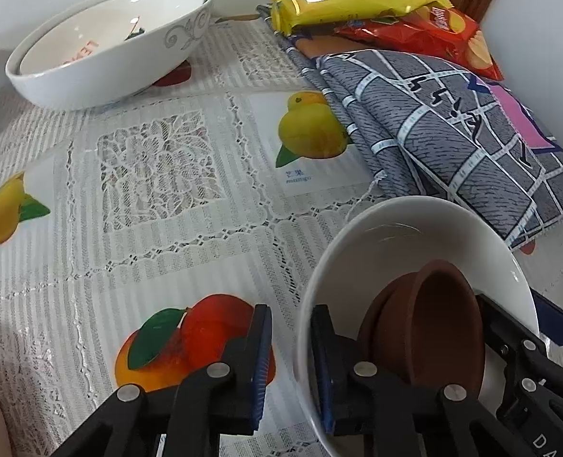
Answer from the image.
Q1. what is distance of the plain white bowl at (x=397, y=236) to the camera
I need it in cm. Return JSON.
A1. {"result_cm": 12.4}

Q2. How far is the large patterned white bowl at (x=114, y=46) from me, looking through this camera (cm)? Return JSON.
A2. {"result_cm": 13.3}

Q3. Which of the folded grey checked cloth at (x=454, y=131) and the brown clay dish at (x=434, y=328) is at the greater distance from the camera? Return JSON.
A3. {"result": "folded grey checked cloth"}

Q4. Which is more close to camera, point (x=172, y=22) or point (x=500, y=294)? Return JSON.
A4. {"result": "point (x=500, y=294)"}

